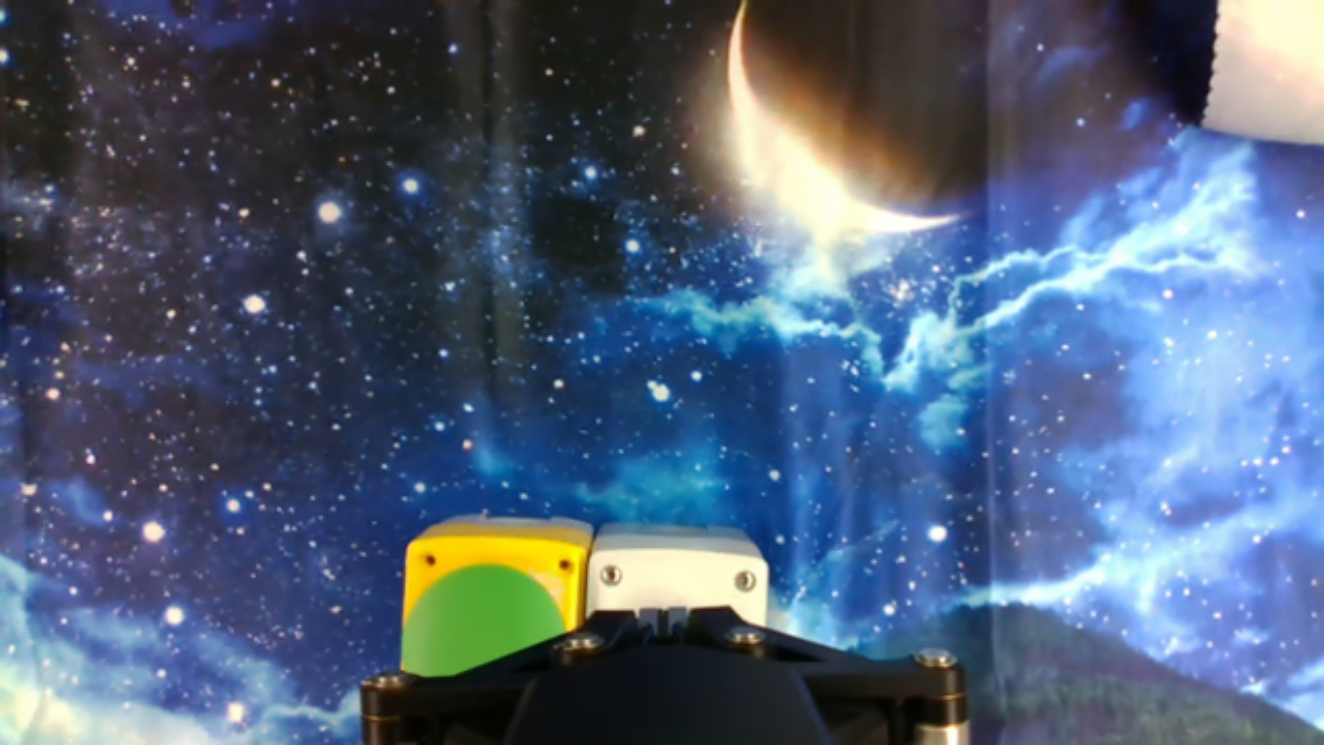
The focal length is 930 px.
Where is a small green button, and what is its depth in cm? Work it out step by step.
Position in the image: (485, 613)
Opposite edges: (402, 643), (545, 589)
Span in pixels = sqrt((545 - 402)^2 + (643 - 589)^2) = 153 px
Actual span: about 5.7 cm
Depth = focal length * actual span / span in pixels = 930 * 5.7 / 153 = 34.6 cm
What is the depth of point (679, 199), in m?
0.43
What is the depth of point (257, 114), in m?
0.42
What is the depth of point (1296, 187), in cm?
43.8
